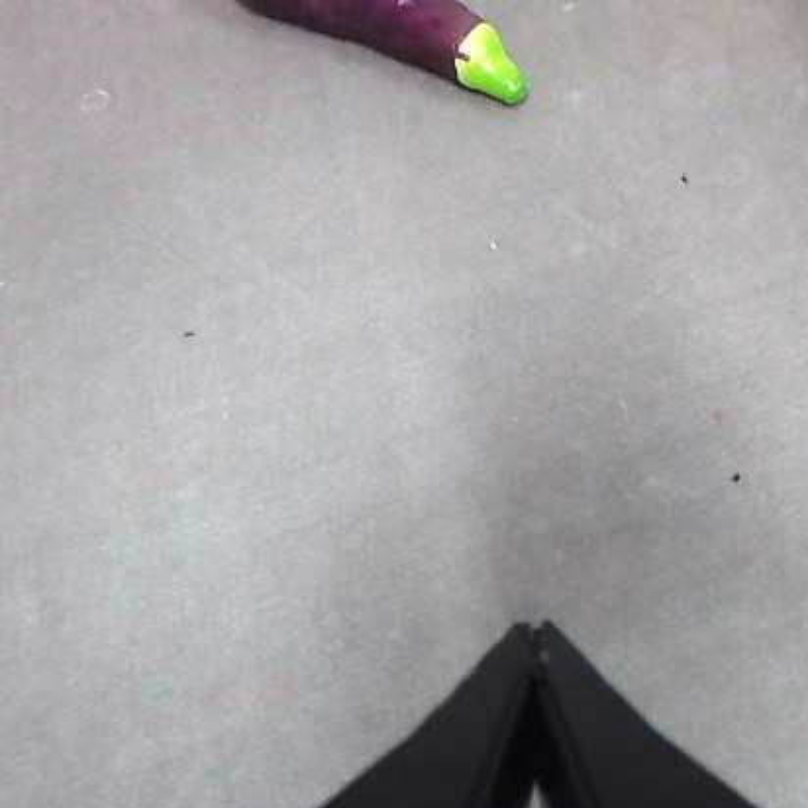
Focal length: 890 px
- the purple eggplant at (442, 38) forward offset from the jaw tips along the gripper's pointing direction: 0.324 m
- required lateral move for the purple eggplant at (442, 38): left
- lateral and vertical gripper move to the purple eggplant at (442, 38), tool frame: left: 0.040 m; up: 0.111 m
